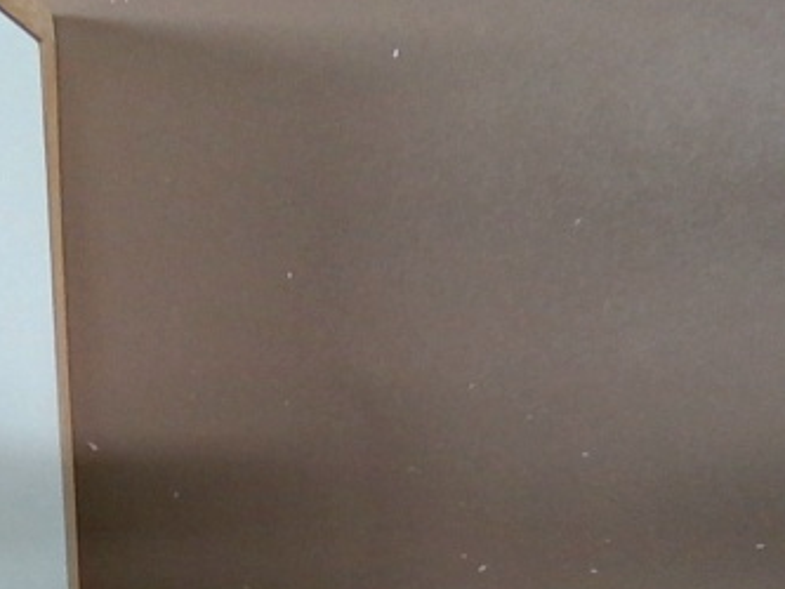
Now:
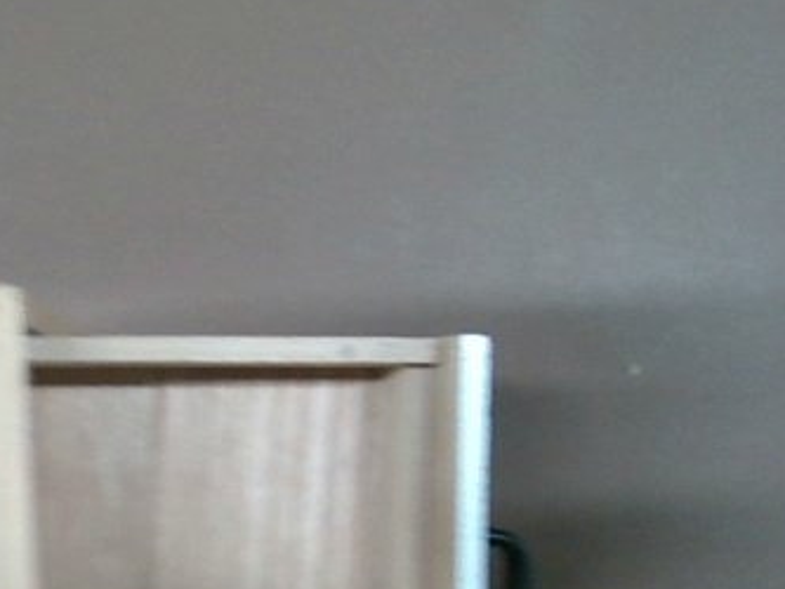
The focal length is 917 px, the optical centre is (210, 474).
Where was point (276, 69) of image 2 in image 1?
out of view
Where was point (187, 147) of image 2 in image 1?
out of view
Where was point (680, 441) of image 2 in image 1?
out of view
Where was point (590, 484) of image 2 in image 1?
out of view
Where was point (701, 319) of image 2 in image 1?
out of view
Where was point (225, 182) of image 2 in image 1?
out of view
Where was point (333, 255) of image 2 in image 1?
out of view
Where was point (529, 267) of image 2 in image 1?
out of view
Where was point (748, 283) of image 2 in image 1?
out of view
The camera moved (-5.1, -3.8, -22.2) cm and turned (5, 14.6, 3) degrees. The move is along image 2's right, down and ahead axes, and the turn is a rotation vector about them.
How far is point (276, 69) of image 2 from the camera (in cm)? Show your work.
Match in image 1: out of view, so can't triangulate
Depth ≈ 49.1 cm
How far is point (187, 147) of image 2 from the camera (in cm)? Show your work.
Match in image 1: out of view, so can't triangulate
Depth ≈ 49.1 cm
